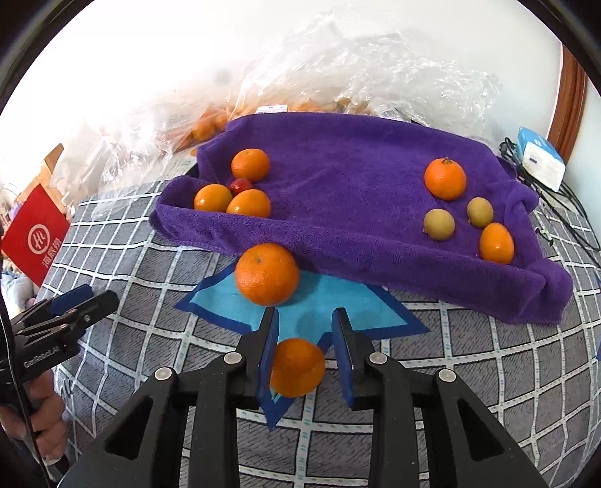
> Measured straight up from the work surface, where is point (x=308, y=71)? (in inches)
Measured up from the work surface, point (x=308, y=71) is at 3.5 inches.
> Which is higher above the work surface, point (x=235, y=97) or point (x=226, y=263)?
The one that's higher is point (x=235, y=97).
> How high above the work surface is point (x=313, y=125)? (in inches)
Measured up from the work surface, point (x=313, y=125) is at 1.1 inches.
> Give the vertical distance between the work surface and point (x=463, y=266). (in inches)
Point (x=463, y=266) is 1.4 inches above the work surface.
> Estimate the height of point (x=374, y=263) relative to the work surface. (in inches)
Measured up from the work surface, point (x=374, y=263) is at 0.9 inches.
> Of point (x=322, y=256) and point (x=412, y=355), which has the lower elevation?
The one that's lower is point (x=412, y=355).
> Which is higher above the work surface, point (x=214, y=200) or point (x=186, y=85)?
The one that's higher is point (x=186, y=85).
